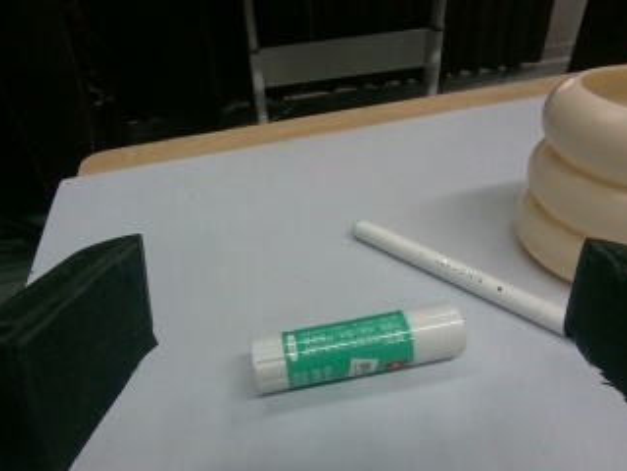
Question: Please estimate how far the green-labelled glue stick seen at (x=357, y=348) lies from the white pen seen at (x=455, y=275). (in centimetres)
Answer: About 8.4 cm

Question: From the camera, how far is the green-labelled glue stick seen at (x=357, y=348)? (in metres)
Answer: About 0.186 m

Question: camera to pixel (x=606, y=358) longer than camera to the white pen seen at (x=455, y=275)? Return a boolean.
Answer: False

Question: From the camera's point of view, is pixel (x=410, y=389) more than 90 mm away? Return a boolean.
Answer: True

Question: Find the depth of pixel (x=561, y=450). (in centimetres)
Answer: About 16.7 cm

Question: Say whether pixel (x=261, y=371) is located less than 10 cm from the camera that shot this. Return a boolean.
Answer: False

